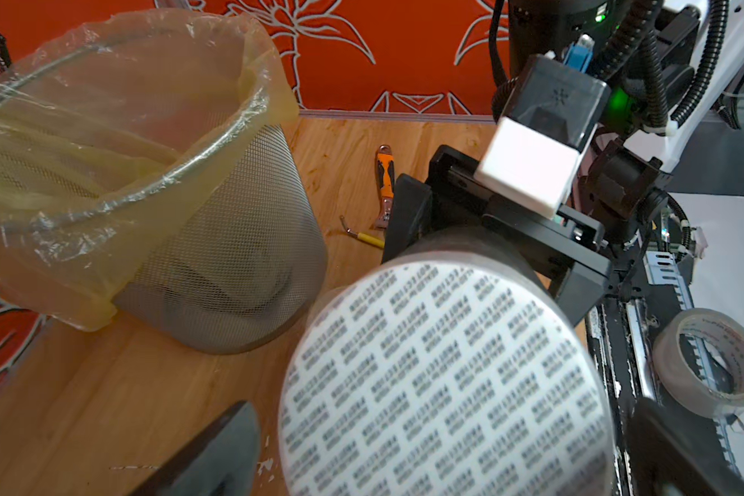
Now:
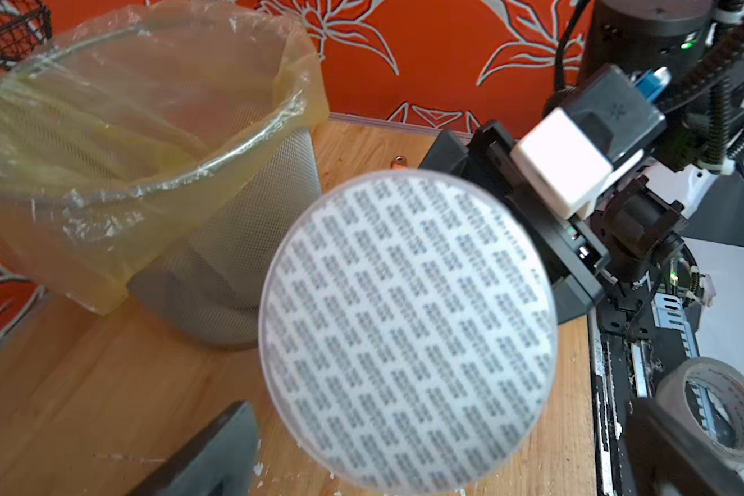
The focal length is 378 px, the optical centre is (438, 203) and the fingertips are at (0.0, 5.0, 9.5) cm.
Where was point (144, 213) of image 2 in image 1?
[115, 228]
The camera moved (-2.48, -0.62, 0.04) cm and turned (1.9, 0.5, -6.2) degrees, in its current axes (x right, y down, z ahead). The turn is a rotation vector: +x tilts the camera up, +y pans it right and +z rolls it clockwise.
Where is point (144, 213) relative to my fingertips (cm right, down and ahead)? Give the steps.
Match in image 1: (115, 228)
Lens distortion: small
With the camera's turn undone = (115, 228) rotated by (-1.9, -0.5, 6.2) degrees = (107, 205)
Shift in x = 107 - 144 = -37 px
Pixels from centre = 107 - 438 = -331 px
Depth = (focal length * move right - pixels from centre * move ahead) / shift = (378 * (-2.48) - (-331) * 0.04) / (-37) = (-937.44 - (-13.24)) / (-37) = -924.2 / (-37) = 25.0 cm
Right of the camera = (x - centre x) * depth / focal length = (144 - 438) * 25.0 / 378 = -19.4 cm
Down from the camera = (y - centre y) * depth / focal length = (213 - 203) * 25.0 / 378 = 0.7 cm
Offset = (right, down, depth) - fingertips = (-19.4, 0.7, 25.0) - (0.0, 5.0, 9.5) = (-19.4, -4.3, 15.5) cm
Between the fingers? no
